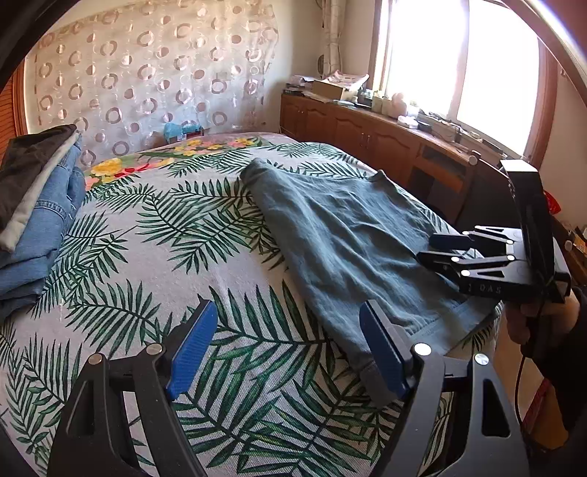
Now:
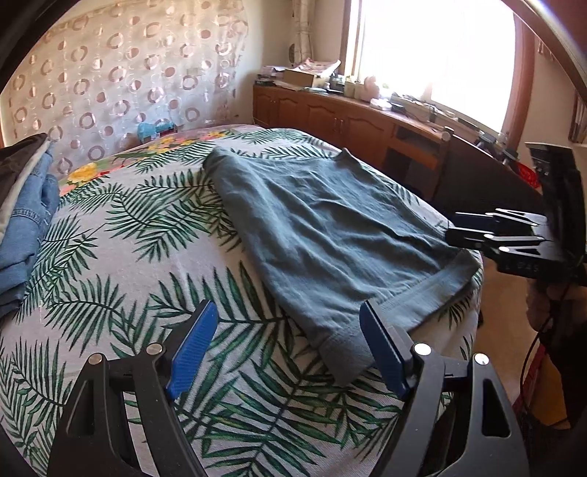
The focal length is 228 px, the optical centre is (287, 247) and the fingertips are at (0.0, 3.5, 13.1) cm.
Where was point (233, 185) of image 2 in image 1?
[276, 201]
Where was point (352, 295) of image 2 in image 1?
[392, 321]
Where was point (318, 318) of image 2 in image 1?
[363, 344]
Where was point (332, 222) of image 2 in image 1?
[372, 247]
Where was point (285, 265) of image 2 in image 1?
[330, 289]
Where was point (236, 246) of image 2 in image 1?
[278, 265]
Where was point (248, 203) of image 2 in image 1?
[292, 221]
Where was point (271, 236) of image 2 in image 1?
[316, 258]
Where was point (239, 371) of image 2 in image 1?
[281, 391]
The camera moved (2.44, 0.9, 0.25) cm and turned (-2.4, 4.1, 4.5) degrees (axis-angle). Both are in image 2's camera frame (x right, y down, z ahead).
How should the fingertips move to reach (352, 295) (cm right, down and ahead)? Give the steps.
Same point in image 1: (392, 321)
Lens distortion: too large to triangulate
Estimated depth ≈ 16.4 cm
Right of the camera ≈ 4.8 cm
Down from the camera ≈ 3.6 cm
Offset = (right, down, depth) − fingertips = (4.8, 3.6, 16.4) − (0.0, 3.5, 13.1) = (4.8, 0.1, 3.3) cm
Between the fingers? no
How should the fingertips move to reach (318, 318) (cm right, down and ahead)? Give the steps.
Same point in image 1: (363, 344)
Lens distortion: too large to triangulate
Estimated depth ≈ 14.4 cm
Right of the camera ≈ 2.0 cm
Down from the camera ≈ 4.7 cm
Offset = (right, down, depth) − fingertips = (2.0, 4.7, 14.4) − (0.0, 3.5, 13.1) = (2.0, 1.2, 1.3) cm
Between the fingers? maybe
